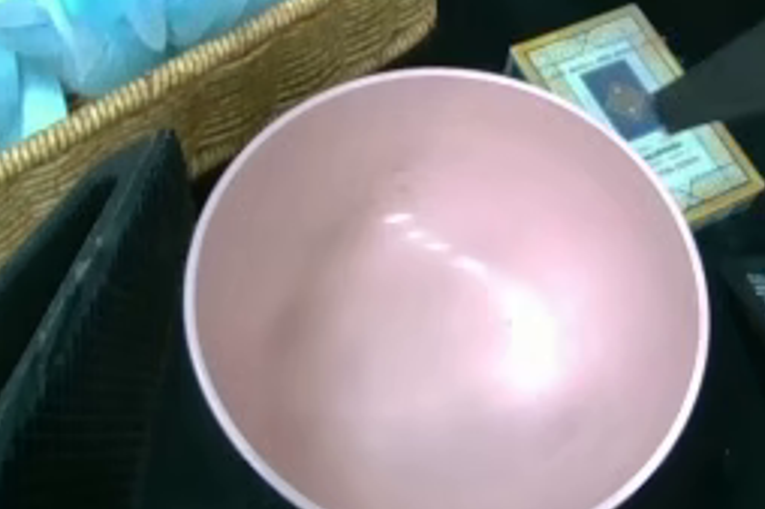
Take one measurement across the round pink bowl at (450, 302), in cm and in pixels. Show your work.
Real size ≈ 14.6 cm
Edge pixels: (265, 133), (627, 495)
Apparent size = sqrt((627 - 265)^2 + (495 - 133)^2) = 512 px
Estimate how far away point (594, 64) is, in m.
0.388
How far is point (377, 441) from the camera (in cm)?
30.9
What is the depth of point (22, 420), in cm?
7.7
